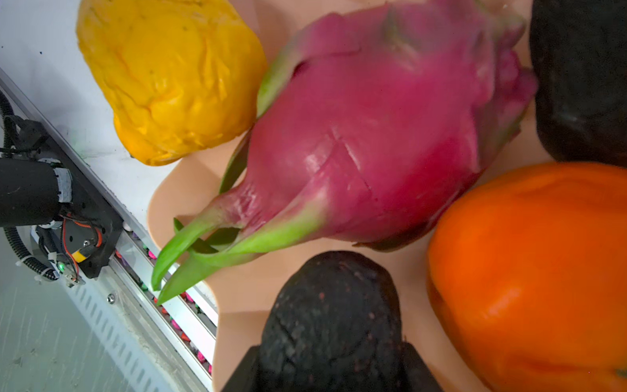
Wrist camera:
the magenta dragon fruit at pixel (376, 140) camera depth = 80 mm
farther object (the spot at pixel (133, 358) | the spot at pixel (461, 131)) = The spot at pixel (133, 358)
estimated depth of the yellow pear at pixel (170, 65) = 91 mm
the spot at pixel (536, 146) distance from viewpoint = 98 mm
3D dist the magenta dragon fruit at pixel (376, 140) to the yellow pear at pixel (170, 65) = 71 mm
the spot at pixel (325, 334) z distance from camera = 74 mm
